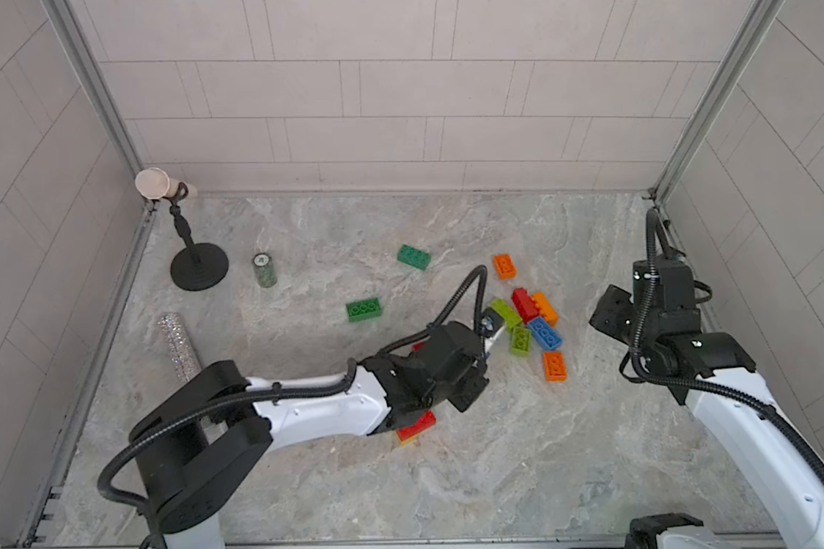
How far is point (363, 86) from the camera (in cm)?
104.1
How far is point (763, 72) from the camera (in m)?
0.938
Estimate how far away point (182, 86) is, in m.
1.033
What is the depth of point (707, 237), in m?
1.085
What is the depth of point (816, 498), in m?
0.434
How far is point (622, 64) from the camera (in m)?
1.003
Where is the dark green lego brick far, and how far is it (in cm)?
(407, 254), 108.7 cm
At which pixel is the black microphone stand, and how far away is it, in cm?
(201, 267), 106.6 cm
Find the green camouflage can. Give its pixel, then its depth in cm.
(263, 263), 100.8 cm
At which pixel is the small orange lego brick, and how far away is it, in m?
(505, 270), 1.063 m
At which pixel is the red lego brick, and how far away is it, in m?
(529, 311), 0.988 m
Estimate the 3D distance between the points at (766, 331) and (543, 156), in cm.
52.2
